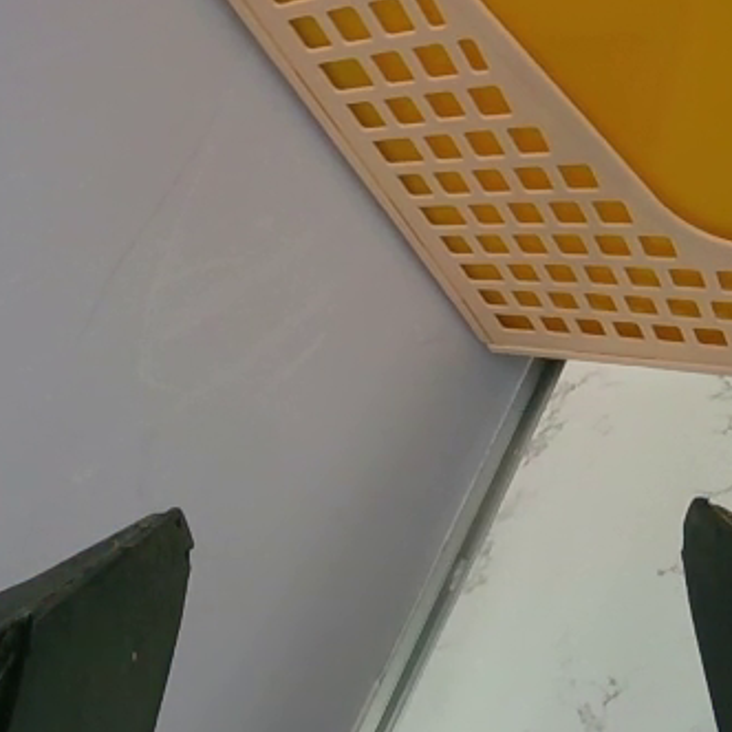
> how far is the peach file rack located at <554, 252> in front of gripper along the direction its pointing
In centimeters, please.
22.5 centimeters.
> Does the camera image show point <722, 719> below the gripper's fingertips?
Yes.
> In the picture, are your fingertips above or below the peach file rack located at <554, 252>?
Below.
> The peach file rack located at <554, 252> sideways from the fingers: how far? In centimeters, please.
Right 5.2 centimeters.
